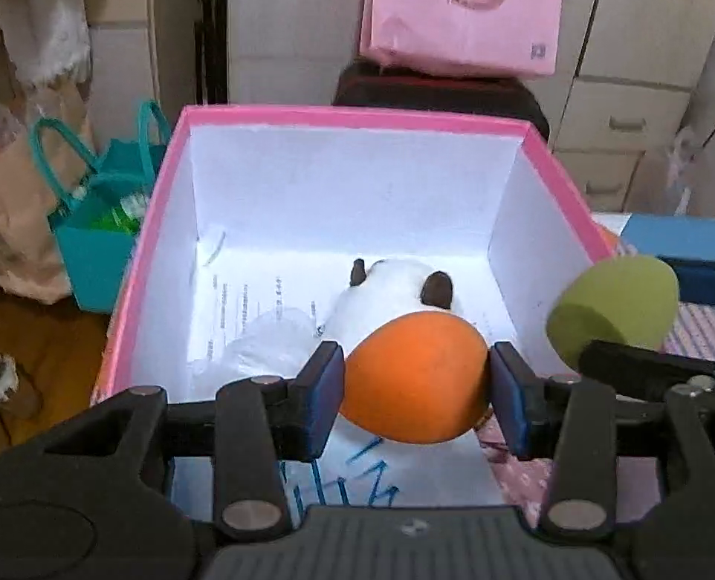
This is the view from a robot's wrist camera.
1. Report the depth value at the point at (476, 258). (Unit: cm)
Approximately 37.5 cm.
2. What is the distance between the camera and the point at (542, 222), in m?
Depth: 0.293 m.
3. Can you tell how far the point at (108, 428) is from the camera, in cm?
The camera is 9.0 cm from the point at (108, 428).
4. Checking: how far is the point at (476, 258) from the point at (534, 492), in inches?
Roughly 8.1 in.
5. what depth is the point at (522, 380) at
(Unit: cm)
Depth: 11.7 cm.
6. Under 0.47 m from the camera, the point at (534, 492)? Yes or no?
yes
